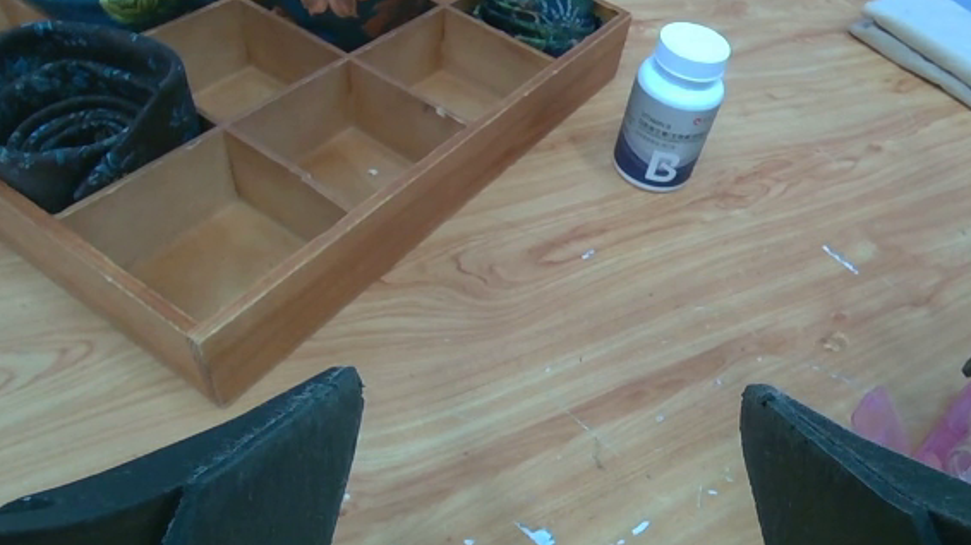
<question>Please tell me how long the white-capped bottle is. In millimetres, please. A rough figure will do. Tell me briefly.</question>
<answer>95 mm.</answer>
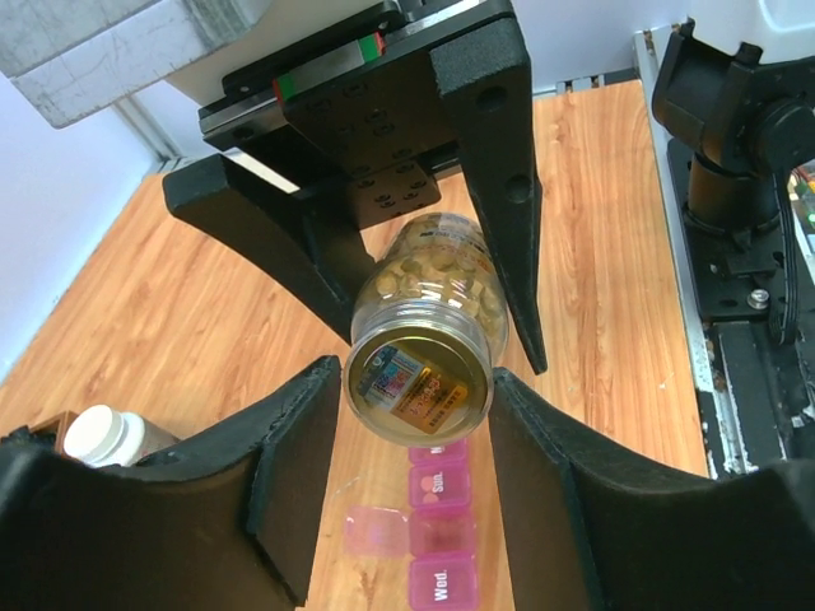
<question>Please tell me how long the pink pill box @ (439, 484) is. In millimetres, please. A rough figure will do. Tell me briefly.</question>
<answer>41 mm.</answer>
